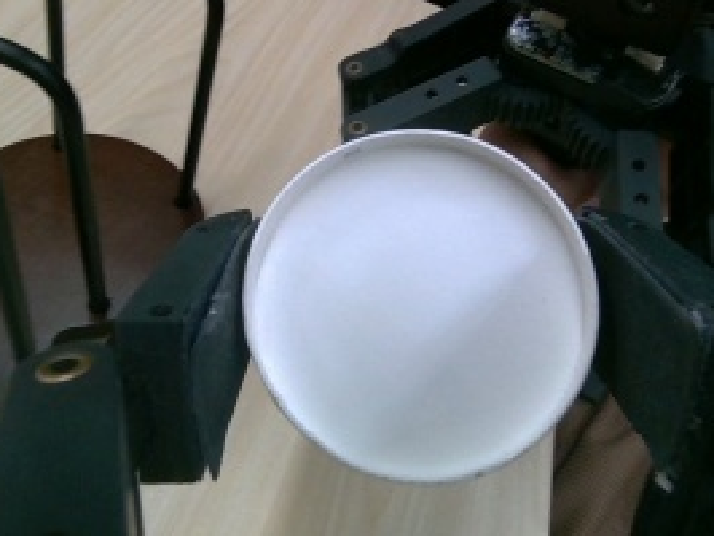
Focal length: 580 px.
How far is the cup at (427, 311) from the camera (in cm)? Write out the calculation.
Physical size ~ 5.0 cm
Edge pixels: (295, 179), (545, 429)
Size in the image = sqrt((545 - 295)**2 + (429 - 179)**2) = 354 px
Distance = focal length * physical size / size in the image = 580 * 5.0 / 354 = 8.2 cm
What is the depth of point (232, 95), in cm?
35.0
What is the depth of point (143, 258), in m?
0.248
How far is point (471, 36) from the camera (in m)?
0.180
